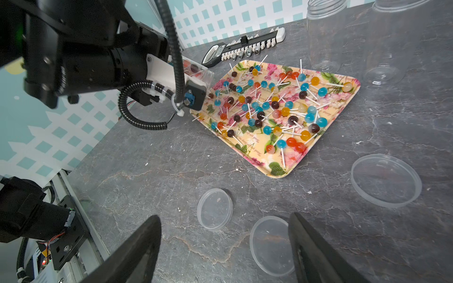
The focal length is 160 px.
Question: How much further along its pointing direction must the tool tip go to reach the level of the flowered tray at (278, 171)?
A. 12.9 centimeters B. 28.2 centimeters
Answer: A

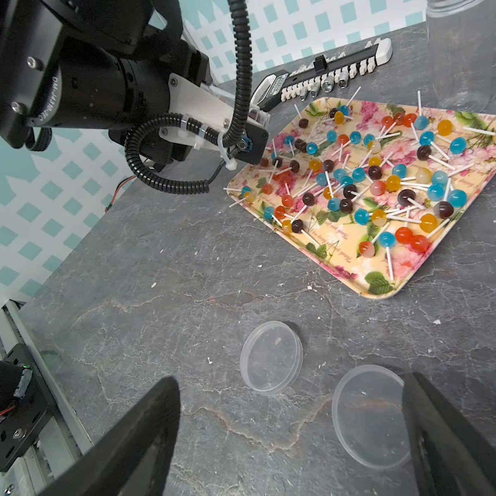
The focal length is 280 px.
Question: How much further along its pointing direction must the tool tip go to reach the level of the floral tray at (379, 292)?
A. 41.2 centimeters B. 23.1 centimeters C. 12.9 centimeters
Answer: C

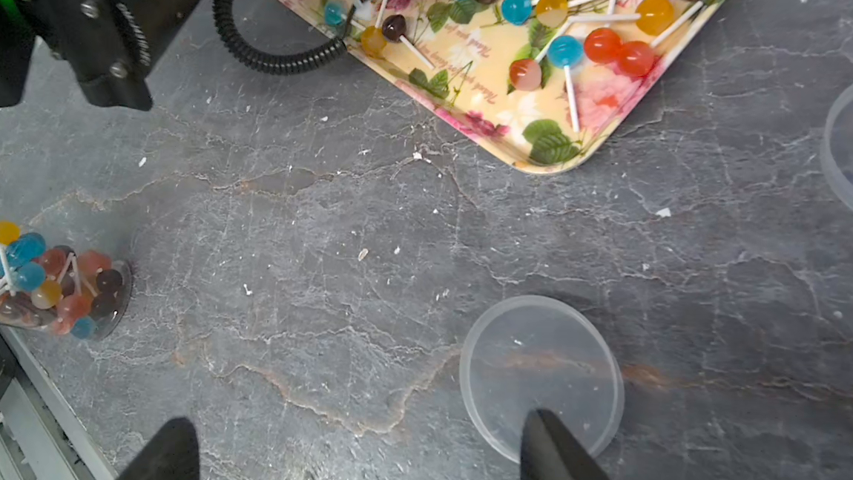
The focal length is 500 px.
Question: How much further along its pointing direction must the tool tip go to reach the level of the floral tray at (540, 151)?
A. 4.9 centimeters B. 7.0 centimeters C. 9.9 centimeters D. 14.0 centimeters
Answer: D

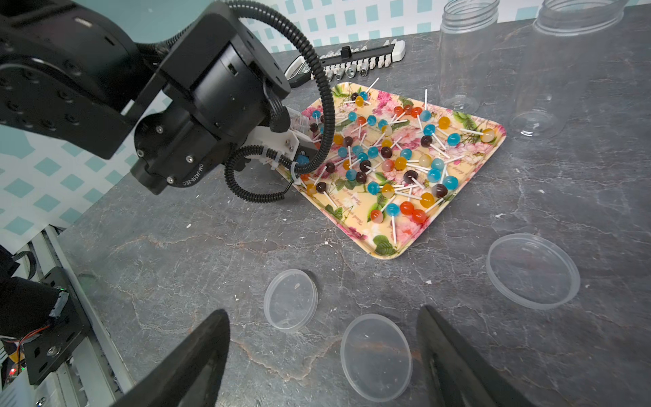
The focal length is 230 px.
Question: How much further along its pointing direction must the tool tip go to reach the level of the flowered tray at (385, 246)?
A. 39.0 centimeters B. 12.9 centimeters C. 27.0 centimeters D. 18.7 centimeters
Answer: B

